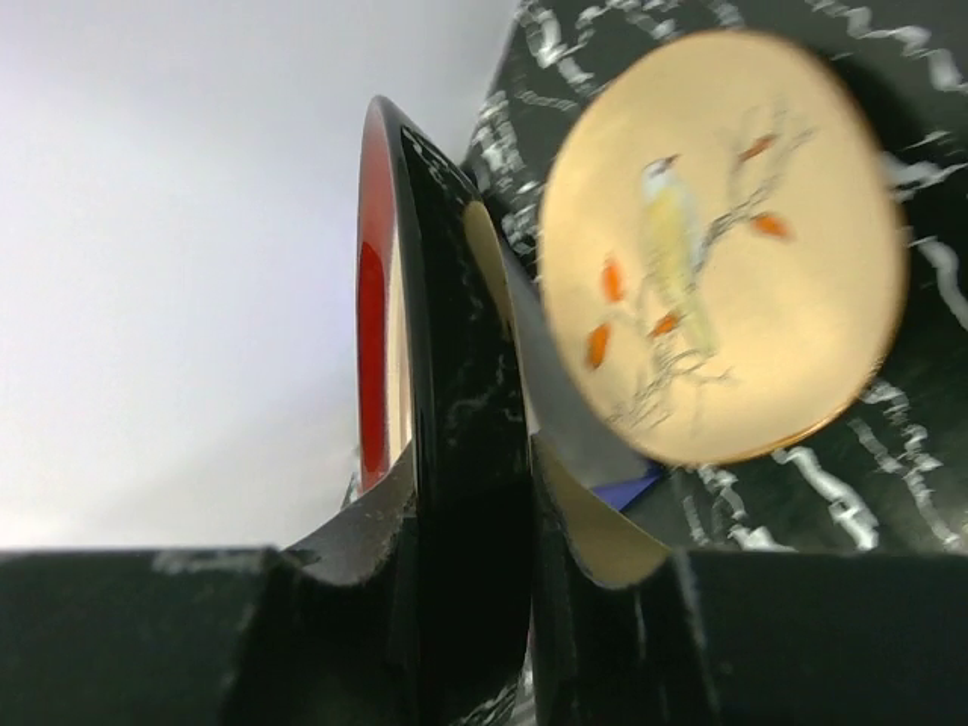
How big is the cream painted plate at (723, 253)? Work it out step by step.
Physical span ≈ 19.1 cm
Opposite edges: (652, 53), (783, 445)
Span in pixels = √((783 - 652)² + (445 - 53)²) = 413 px
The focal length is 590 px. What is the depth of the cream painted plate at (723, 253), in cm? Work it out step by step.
Depth = focal length · physical span / span in pixels = 590 · 19.1 / 413 = 27.3 cm
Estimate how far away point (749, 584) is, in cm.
3.2
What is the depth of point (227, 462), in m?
0.658
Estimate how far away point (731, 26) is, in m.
0.271
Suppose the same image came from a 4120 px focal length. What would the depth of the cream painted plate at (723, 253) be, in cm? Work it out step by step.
Depth = focal length · physical span / span in pixels = 4120 · 19.1 / 413 = 190.5 cm
